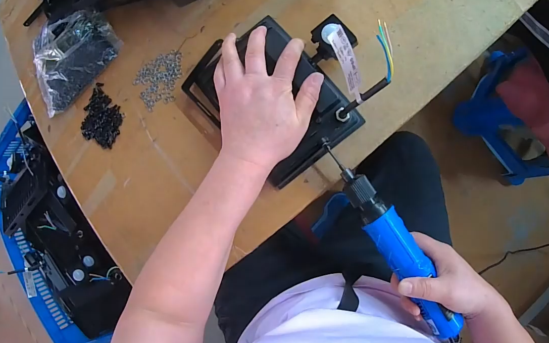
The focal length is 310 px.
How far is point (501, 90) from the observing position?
2.121 ft

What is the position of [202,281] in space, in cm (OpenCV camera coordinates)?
(-7.2, 10.8, 28.8)

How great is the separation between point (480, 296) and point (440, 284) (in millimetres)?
56

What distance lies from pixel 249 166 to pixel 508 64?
38.71 inches

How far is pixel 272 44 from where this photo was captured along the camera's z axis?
13.65 inches

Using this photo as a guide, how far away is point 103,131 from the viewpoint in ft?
1.392

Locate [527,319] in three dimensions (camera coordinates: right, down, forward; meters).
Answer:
(0.975, 0.535, 0.795)

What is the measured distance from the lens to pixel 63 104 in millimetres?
426

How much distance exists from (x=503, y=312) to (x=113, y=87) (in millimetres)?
607

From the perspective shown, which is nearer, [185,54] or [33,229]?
[185,54]

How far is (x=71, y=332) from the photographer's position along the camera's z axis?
631mm

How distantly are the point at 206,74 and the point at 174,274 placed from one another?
24.1 centimetres

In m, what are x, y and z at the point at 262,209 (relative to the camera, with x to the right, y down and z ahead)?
(-0.014, 0.046, 0.378)

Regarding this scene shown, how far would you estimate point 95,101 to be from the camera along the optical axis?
1.403ft

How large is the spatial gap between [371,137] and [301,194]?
0.353 feet

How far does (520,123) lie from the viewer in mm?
631

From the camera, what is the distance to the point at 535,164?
2.745 feet

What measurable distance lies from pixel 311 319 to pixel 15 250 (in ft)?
2.576

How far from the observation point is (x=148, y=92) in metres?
0.409
